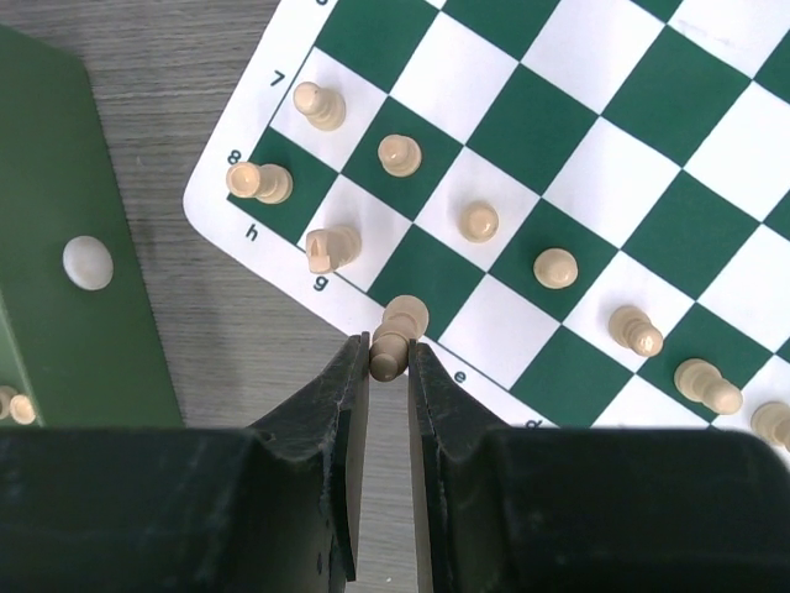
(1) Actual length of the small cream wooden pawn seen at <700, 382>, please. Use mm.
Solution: ~26 mm
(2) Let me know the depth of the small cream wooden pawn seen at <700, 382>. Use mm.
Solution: ~180 mm
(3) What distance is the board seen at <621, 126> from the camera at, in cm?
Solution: ~18.2 cm
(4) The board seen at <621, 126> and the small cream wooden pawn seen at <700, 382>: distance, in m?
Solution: ~0.101 m
